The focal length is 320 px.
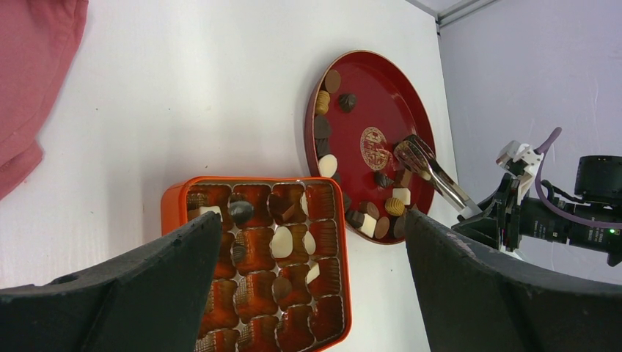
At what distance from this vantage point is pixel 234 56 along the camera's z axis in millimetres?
366

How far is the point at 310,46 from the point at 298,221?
255 millimetres

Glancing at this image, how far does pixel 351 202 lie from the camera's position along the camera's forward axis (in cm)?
45.7

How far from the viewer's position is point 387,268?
1.649 ft

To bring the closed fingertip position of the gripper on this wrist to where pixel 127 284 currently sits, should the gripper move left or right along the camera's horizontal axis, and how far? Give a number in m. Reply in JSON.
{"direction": "left", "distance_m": 0.042}

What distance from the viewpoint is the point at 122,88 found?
286 mm

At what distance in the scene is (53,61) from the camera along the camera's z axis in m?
0.24

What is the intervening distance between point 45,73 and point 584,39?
822 millimetres

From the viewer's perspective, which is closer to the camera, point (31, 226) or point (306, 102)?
point (31, 226)

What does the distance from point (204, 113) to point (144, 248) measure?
262mm

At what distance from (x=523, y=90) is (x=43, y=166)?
2.651 ft

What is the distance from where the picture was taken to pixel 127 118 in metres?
0.29

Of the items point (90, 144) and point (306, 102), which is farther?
point (306, 102)

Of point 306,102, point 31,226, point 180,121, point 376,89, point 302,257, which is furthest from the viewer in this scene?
point 376,89

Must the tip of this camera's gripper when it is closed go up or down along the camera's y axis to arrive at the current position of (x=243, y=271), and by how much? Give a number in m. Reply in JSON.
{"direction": "down", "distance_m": 0.071}

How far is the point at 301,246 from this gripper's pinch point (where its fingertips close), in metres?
0.21

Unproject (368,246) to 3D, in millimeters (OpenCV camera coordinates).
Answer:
(79, 105, 479)

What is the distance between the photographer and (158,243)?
10.2cm

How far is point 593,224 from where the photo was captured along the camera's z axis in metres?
0.39

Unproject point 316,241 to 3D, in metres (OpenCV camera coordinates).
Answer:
(0.001, 0.075, 0.371)

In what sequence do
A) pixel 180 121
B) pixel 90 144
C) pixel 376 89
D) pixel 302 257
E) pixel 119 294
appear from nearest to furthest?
pixel 119 294 → pixel 90 144 → pixel 180 121 → pixel 302 257 → pixel 376 89

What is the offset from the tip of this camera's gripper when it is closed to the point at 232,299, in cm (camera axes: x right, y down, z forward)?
(-7.6, 9.5, 14.3)

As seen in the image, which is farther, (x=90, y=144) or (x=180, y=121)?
(x=180, y=121)

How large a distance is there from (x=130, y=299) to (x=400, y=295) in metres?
0.50

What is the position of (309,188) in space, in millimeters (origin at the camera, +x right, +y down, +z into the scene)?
(-7, 12, 358)

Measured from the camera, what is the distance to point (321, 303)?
0.35m

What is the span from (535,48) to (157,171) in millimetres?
755
